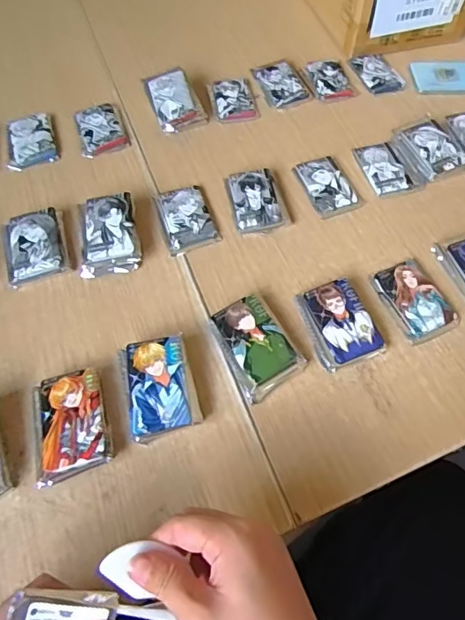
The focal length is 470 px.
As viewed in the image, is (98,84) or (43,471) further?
(98,84)

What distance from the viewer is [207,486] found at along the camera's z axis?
0.44 m

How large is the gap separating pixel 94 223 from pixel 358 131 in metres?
0.39

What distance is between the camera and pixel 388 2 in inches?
25.75

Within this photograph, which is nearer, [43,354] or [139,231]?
[43,354]

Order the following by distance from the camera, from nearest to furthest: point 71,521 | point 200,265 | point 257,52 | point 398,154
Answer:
point 71,521 → point 200,265 → point 398,154 → point 257,52

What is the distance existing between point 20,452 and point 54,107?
0.46m

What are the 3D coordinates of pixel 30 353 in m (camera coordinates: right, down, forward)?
(-0.198, 0.041, 0.485)

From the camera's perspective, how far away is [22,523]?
1.382 ft

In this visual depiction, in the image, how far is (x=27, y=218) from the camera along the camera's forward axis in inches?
21.33

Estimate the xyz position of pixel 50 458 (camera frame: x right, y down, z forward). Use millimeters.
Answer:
(-155, 125, 428)

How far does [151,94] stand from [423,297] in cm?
44.6

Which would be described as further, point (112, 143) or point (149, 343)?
point (112, 143)

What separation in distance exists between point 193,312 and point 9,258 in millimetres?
206

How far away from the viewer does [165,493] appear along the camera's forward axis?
43.5 centimetres

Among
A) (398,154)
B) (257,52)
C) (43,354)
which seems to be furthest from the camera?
(257,52)

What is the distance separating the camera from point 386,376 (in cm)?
48.1

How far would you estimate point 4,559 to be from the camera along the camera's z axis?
411mm

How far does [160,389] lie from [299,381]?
5.40 inches

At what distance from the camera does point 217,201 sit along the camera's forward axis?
582mm

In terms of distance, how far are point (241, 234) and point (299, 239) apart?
0.07 m

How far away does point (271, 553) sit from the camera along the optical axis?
0.32m

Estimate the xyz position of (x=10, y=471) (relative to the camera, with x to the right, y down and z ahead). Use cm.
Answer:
(-19.0, 13.7, 43.5)
